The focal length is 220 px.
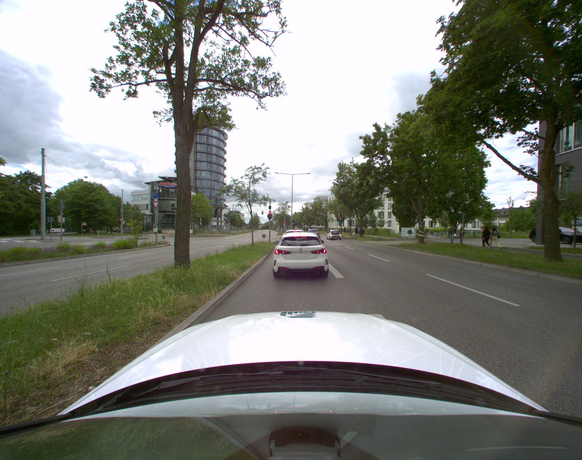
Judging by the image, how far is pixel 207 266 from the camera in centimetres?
734

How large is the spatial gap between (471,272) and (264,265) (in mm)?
7632

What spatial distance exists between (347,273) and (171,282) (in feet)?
17.3

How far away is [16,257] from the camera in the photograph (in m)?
11.1

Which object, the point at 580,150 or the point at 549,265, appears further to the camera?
the point at 580,150

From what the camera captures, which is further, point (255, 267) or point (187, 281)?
point (255, 267)

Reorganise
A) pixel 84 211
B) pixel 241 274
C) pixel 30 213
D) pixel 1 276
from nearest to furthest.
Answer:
pixel 241 274 → pixel 1 276 → pixel 84 211 → pixel 30 213

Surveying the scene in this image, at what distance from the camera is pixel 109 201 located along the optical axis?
5198 cm

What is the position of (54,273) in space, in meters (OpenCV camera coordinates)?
(-9.19, 1.67, 8.30)

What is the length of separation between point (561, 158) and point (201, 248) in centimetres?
2928

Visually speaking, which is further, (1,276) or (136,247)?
(136,247)

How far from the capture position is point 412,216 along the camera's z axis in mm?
31213

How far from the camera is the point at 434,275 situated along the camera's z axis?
703 cm

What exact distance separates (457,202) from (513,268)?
2662 cm

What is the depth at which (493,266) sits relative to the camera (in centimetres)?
824

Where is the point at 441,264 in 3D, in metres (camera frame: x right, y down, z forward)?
(6.04, 1.47, 8.98)

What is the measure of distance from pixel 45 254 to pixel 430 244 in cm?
2357

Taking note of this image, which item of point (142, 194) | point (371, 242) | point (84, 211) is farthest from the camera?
point (142, 194)

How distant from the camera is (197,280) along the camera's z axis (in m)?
5.46

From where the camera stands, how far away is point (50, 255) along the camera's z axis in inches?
487

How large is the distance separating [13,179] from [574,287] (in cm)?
8599

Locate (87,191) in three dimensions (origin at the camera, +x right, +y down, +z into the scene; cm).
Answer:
(-4601, -807, 4816)

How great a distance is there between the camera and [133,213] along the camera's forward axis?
48.7 metres
